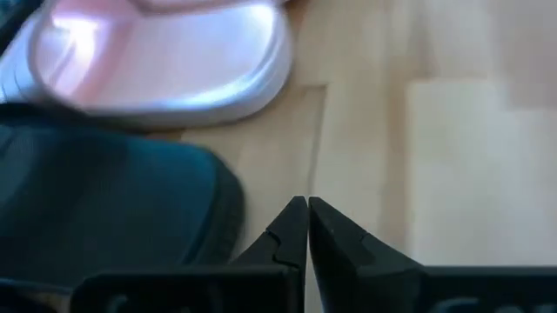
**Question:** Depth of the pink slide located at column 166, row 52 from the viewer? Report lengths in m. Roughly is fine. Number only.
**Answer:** 0.19

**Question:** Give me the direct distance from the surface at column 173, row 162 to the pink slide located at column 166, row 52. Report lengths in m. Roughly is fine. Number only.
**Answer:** 0.10

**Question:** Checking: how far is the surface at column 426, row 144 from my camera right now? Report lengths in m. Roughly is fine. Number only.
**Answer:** 0.14

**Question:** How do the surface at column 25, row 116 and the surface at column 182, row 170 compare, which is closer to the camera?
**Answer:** surface at column 182, row 170

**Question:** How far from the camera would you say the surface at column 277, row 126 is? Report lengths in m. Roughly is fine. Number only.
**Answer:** 0.16

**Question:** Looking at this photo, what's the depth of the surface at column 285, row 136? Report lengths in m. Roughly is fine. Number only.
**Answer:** 0.16

